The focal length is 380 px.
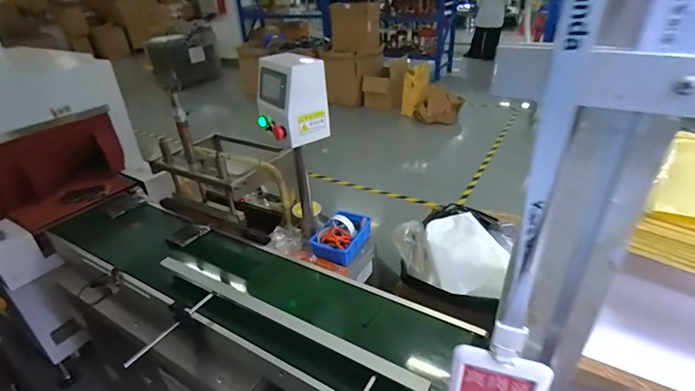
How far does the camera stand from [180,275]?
99.1cm

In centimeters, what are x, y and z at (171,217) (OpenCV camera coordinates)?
(-58.9, 7.5, 127.6)

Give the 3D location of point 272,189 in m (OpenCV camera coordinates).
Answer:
(-0.320, -0.026, 1.628)

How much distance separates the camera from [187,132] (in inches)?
42.01

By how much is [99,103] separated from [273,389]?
116.7 centimetres

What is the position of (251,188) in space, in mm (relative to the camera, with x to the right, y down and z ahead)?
(-273, -21, 1085)

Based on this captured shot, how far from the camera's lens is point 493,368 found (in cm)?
28.8

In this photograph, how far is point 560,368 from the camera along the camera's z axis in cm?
27.8

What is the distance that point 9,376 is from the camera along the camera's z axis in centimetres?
139.9

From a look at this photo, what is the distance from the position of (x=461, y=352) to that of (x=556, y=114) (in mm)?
194

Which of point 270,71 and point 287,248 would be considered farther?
point 287,248

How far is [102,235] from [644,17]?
151.5 cm

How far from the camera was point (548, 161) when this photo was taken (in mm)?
199

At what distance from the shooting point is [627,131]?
18.7cm

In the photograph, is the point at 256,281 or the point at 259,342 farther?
the point at 256,281

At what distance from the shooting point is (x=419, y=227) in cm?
141.8

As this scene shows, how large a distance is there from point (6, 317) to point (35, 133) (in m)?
0.65

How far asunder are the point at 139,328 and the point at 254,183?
1.594ft

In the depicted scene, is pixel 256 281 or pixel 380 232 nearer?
pixel 256 281

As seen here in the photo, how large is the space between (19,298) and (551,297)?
1552mm

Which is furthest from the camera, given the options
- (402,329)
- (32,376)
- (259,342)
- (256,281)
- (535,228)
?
(32,376)

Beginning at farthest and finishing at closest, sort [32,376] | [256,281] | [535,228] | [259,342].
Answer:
[32,376] > [256,281] > [259,342] > [535,228]

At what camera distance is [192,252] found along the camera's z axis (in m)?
1.15
